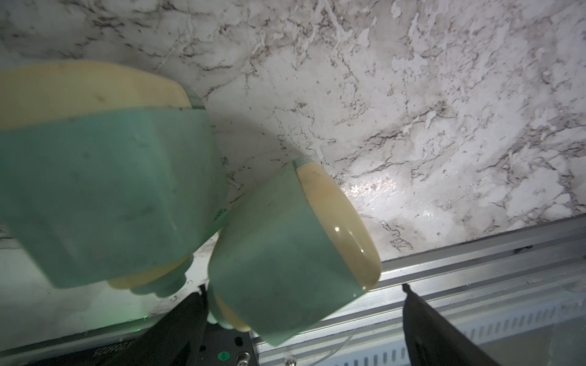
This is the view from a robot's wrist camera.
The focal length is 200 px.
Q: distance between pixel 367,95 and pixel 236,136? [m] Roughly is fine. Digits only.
0.09
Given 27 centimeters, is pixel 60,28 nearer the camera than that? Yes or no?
yes
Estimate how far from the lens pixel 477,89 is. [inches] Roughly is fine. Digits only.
6
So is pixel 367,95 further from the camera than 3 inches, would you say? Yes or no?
yes
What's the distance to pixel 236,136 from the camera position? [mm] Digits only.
136
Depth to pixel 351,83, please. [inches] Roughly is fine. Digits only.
5
